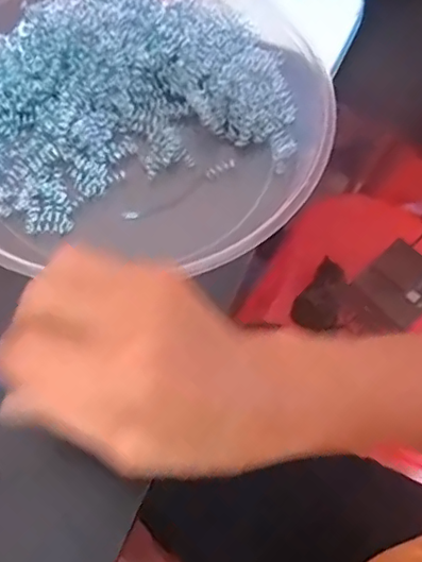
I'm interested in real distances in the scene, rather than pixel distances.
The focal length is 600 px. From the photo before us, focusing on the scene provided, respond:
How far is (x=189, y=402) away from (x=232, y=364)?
28mm

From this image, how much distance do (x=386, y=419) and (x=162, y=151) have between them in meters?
0.199

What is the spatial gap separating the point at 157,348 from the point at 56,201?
165 mm

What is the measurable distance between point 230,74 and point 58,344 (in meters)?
0.222

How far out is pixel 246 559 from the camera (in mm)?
490

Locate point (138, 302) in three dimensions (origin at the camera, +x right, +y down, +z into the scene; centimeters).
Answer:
(-2.7, 0.8, 22.2)

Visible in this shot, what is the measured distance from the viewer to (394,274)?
1.985ft

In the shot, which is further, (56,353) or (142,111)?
(142,111)

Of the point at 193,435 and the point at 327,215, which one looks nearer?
the point at 193,435

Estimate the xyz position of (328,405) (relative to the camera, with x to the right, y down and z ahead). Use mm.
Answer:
(51, 54, 263)

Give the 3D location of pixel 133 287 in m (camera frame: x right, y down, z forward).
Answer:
(-0.029, 0.003, 0.227)

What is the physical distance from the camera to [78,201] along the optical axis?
0.350 meters

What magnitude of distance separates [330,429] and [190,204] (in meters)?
0.168

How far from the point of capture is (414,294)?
1.981ft

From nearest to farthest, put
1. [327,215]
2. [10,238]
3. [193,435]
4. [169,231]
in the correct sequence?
[193,435] → [10,238] → [169,231] → [327,215]

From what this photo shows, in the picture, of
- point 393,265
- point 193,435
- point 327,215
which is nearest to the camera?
point 193,435

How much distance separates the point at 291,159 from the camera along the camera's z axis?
0.366 m

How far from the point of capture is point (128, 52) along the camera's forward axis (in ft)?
1.240

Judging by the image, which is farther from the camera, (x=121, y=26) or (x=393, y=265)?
(x=393, y=265)

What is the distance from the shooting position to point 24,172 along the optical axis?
13.96 inches

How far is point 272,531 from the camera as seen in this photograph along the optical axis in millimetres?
505

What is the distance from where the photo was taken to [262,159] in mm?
370

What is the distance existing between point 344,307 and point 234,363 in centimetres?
36.7
